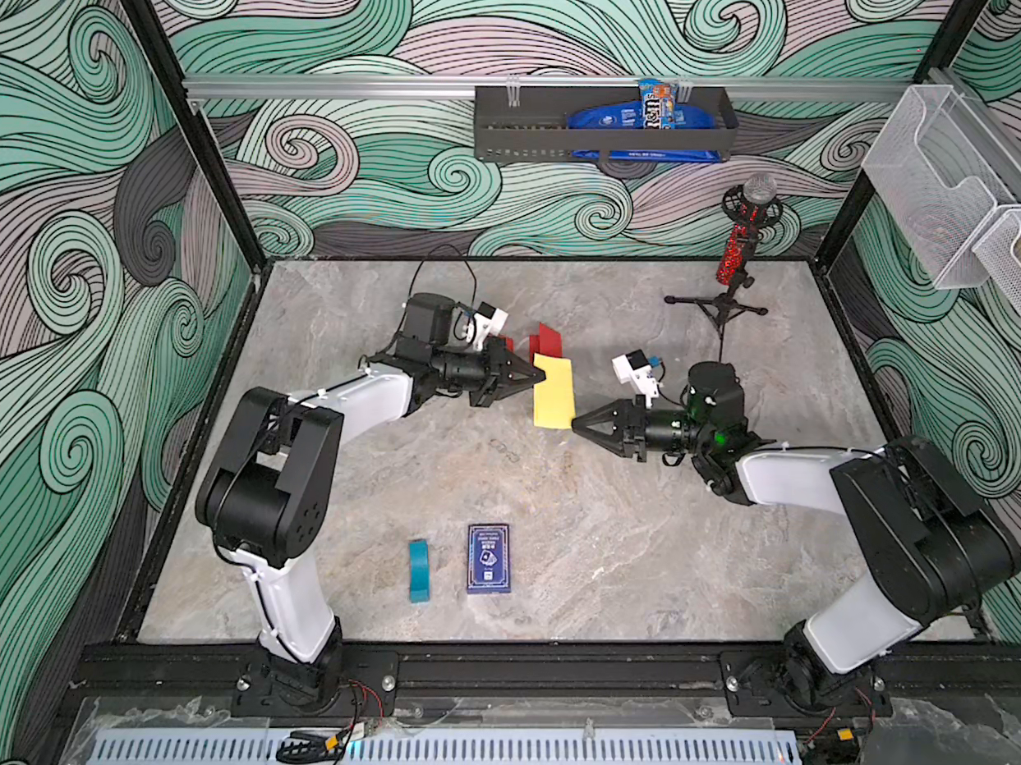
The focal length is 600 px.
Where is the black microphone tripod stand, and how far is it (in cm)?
(721, 309), 107.7 cm
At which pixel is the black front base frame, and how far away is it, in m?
(177, 675), 0.767 m
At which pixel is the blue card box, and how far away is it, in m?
(488, 547), 0.846 m
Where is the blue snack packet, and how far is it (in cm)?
(657, 106), 91.7 cm
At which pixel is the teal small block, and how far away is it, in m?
(418, 551), 0.840 m
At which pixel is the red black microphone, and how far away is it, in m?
(754, 204), 0.969 m
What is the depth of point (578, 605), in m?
0.813
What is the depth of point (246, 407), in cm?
52.3
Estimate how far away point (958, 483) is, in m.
0.493
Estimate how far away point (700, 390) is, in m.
0.722
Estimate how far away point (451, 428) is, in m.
0.992
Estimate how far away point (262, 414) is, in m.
0.518
